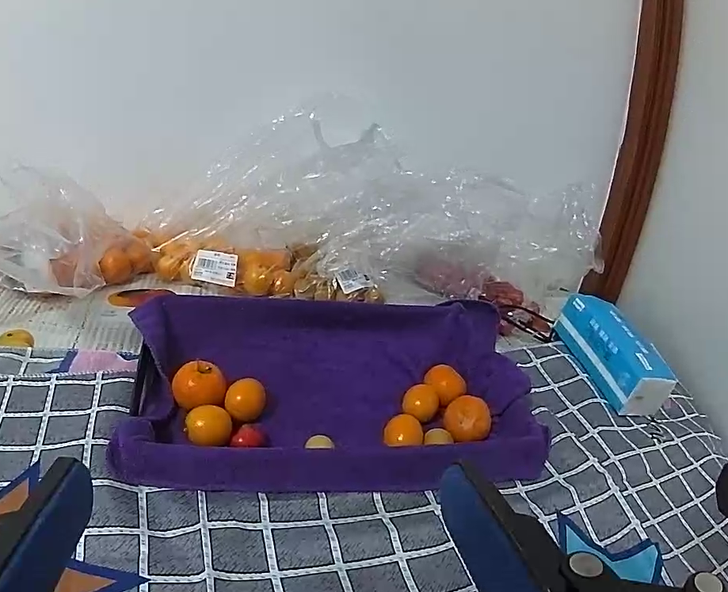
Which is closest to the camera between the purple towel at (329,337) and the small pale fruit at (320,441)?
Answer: Pretty sure it's the small pale fruit.
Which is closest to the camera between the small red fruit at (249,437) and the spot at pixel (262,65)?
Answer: Pretty sure it's the small red fruit at (249,437).
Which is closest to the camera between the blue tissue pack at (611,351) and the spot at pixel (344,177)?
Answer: Pretty sure it's the blue tissue pack at (611,351).
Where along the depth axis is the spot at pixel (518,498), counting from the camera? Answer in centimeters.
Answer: Maybe 35.9 centimeters.
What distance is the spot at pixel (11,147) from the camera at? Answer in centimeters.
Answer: Roughly 49.5 centimeters.
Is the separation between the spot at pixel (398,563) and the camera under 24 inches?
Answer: yep
